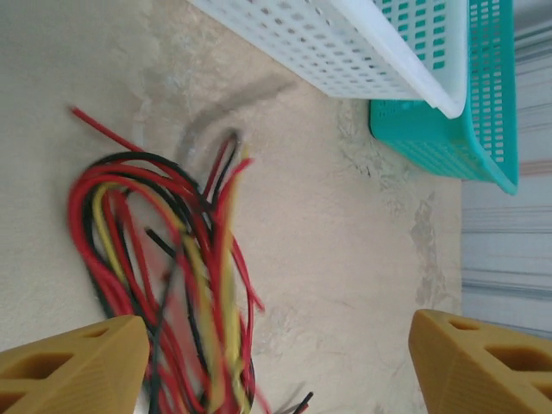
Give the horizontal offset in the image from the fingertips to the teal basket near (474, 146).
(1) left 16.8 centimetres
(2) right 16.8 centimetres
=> 2
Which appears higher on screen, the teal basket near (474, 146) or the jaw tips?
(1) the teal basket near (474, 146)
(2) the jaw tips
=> 1
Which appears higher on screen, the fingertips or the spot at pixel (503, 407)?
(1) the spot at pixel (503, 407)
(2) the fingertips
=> 2
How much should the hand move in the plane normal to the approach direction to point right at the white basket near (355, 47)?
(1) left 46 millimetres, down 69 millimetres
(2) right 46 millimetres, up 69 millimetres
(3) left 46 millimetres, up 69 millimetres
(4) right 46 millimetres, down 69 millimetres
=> 2
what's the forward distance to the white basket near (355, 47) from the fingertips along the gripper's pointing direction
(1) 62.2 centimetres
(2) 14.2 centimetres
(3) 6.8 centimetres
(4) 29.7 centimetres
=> 2
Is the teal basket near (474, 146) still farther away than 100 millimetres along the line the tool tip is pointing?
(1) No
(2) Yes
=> 2
